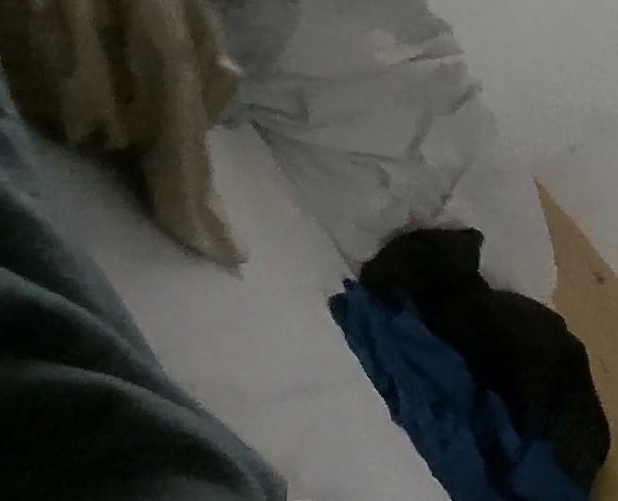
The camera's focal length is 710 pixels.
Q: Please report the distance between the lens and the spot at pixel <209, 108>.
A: ~14.7 in
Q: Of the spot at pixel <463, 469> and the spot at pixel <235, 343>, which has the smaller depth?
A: the spot at pixel <235, 343>
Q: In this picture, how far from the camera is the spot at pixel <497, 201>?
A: ~41.8 in
